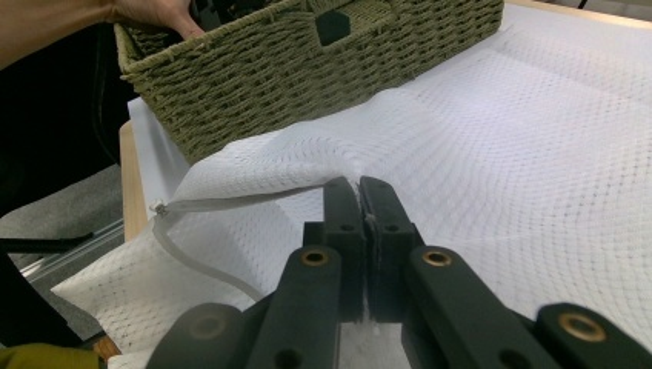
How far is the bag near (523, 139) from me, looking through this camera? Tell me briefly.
Roughly 10.4 inches from the viewpoint.
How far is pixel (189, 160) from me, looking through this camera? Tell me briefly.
Roughly 11.3 inches from the viewpoint.
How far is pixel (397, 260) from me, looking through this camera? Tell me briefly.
Roughly 3.2 inches from the viewpoint.
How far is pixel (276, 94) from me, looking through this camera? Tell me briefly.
Roughly 11.6 inches from the viewpoint.
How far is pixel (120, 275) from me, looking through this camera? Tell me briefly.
Roughly 8.0 inches from the viewpoint.
